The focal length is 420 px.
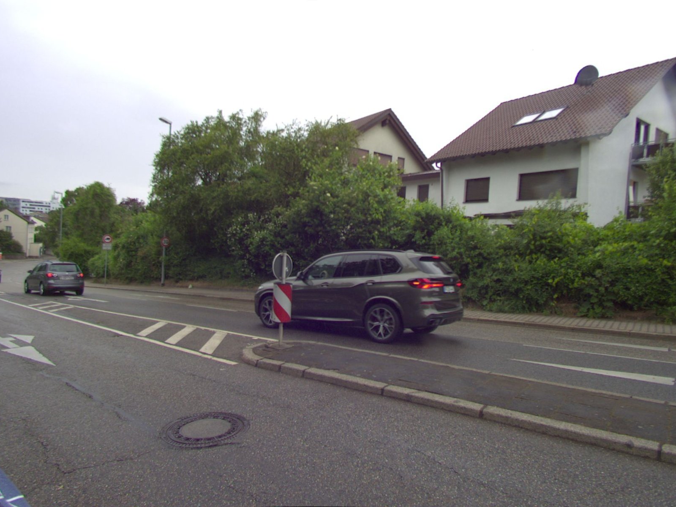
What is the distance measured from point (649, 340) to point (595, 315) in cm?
236

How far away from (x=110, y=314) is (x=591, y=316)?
1362 cm

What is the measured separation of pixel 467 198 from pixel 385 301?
19.2 meters

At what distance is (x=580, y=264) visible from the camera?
40.2 feet

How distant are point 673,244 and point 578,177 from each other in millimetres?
9969

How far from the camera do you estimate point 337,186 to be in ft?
59.2

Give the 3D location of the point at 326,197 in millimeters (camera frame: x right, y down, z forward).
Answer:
(-478, -2222, 17355)

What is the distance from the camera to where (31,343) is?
24.8 feet

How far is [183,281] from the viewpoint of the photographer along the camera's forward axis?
25382 mm

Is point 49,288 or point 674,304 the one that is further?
point 49,288

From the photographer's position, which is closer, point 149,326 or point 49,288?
point 149,326

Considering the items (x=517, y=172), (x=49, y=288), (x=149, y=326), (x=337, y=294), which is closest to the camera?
(x=337, y=294)

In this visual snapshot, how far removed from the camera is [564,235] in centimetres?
1339

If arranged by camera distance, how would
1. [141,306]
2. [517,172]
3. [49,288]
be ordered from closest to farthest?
[141,306]
[49,288]
[517,172]

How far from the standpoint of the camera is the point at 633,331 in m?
9.94

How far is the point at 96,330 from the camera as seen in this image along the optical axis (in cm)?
901

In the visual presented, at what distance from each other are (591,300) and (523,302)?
67.7 inches

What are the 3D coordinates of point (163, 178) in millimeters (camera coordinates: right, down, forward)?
(-10207, -4256, 24028)

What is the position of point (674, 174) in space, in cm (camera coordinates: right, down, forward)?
(1040, -238, 1364)

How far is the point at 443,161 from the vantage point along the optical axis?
25.5 metres

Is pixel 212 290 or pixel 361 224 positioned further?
pixel 212 290

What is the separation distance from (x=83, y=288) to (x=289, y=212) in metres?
10.1

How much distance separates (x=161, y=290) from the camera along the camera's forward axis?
25106 mm
